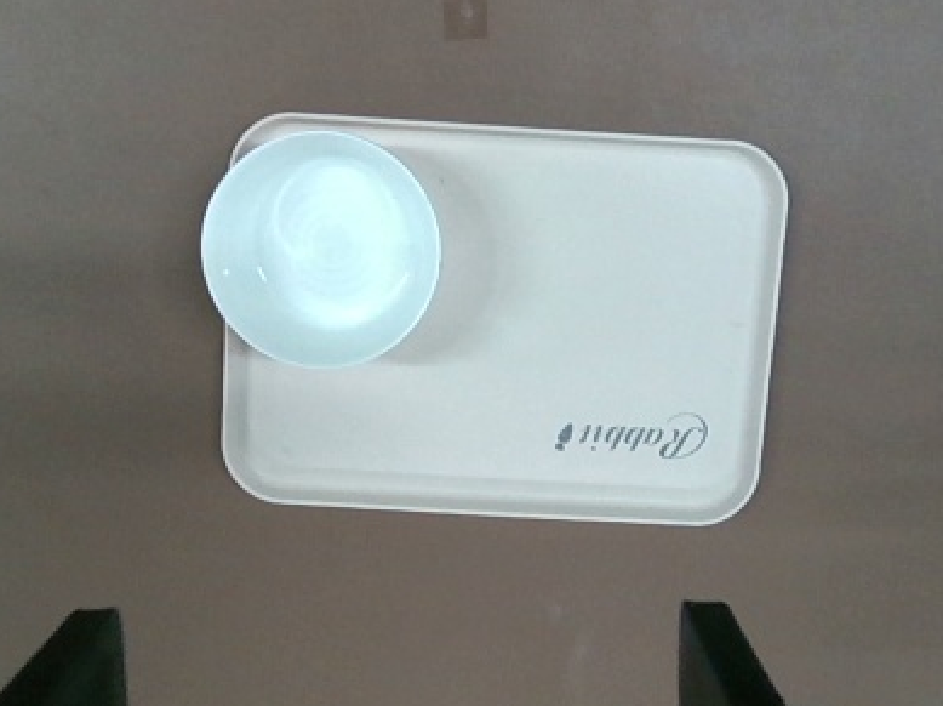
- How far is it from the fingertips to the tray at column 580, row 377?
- 37.8 cm
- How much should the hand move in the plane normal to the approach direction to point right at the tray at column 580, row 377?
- right: 7.5 cm / down: 3.2 cm
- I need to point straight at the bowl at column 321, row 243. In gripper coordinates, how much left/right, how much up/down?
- left: 6.8 cm / up: 4.5 cm
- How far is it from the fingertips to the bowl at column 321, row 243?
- 35.6 cm
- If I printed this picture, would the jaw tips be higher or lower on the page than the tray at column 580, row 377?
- lower
